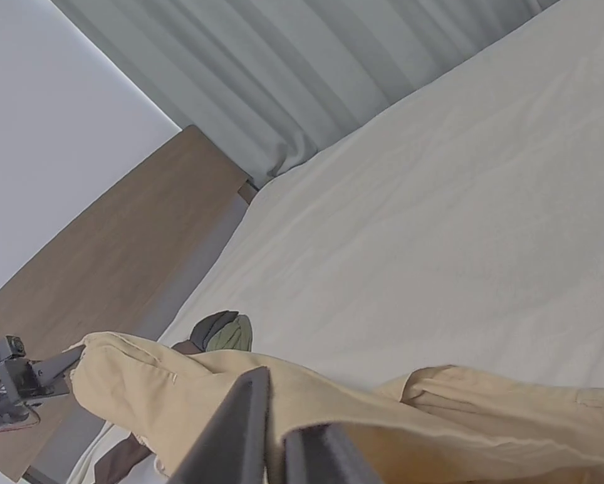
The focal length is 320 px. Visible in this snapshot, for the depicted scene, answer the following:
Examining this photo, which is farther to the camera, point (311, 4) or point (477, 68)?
point (311, 4)

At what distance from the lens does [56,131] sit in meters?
1.069

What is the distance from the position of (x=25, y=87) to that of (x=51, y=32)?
14.70 inches

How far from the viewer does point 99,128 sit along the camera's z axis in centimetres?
120.5

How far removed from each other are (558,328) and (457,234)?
8.27 inches

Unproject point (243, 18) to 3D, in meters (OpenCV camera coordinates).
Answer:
(-0.214, -0.853, 1.060)

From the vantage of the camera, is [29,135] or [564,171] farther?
[29,135]

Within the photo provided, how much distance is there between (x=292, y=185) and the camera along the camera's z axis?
1237 millimetres

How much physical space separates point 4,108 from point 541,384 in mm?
1694

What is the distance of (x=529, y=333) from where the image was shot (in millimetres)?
276

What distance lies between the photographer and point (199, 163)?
141.6 cm

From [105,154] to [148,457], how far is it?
1.180m

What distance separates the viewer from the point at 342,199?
0.829m

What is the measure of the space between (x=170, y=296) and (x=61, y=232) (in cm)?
45.3

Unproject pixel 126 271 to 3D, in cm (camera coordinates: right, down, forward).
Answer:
(-61.6, 11.6, 105.5)

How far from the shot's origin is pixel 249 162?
1.463m

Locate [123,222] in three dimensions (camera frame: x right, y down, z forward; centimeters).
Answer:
(-66.3, -6.2, 110.3)

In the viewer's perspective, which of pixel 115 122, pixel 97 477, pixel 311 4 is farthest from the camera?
pixel 115 122

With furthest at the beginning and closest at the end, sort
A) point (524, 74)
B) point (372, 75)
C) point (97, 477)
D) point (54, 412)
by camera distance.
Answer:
point (372, 75)
point (54, 412)
point (524, 74)
point (97, 477)

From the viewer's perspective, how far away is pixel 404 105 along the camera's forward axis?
1.021 metres

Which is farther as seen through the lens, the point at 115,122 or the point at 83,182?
the point at 115,122

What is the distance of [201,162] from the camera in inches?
56.02

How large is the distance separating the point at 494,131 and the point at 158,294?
1.116m
